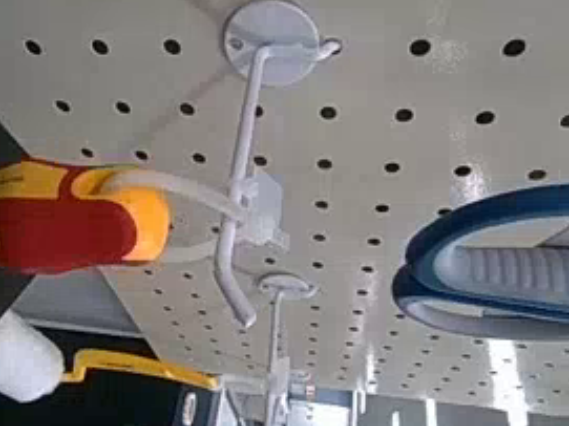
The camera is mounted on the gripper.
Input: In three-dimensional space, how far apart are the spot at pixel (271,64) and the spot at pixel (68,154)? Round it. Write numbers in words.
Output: twelve centimetres
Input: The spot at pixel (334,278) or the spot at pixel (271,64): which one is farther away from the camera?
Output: the spot at pixel (334,278)
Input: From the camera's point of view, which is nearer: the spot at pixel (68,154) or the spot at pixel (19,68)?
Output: the spot at pixel (19,68)
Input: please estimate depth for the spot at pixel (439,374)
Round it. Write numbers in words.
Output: forty centimetres
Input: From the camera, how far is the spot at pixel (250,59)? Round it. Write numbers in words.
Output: seventeen centimetres
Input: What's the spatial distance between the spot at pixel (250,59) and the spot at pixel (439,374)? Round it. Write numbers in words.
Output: thirty-four centimetres
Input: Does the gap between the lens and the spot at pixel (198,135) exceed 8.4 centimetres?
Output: yep
